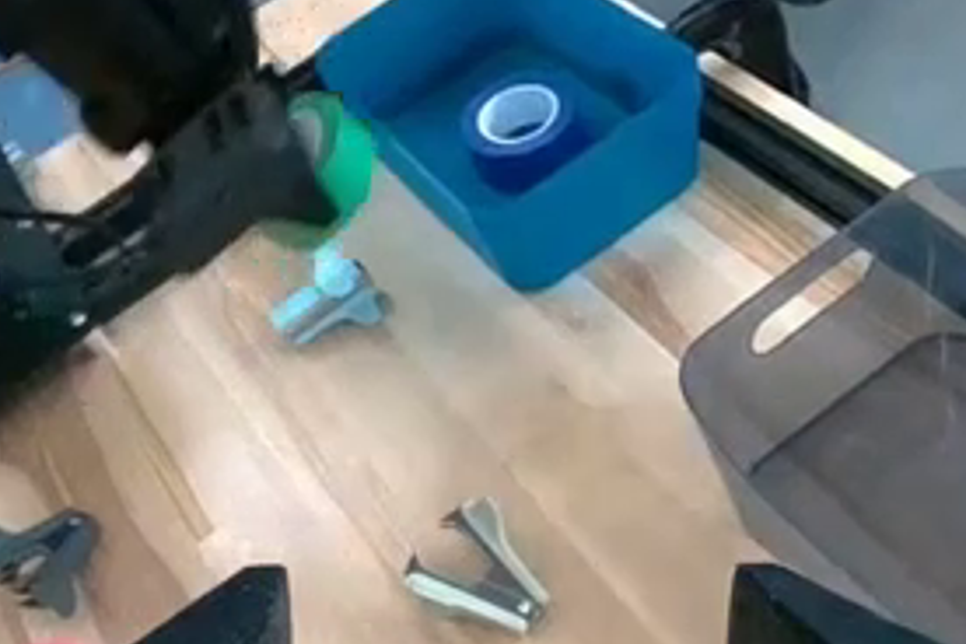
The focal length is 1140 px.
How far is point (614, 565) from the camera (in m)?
0.454
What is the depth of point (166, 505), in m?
0.549
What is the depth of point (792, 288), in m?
0.420
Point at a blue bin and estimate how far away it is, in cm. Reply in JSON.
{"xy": [495, 15], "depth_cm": 64.5}
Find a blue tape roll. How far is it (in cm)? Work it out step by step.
Pixel: (526, 134)
Opposite edges: (474, 156), (571, 107)
Span in the image = √((571 − 474)² + (156 − 107)²) = 109 px
Physical span ≈ 5.5 cm
Distance = focal length × physical span / span in the image = 1140 × 5.5 / 109 = 57.5 cm
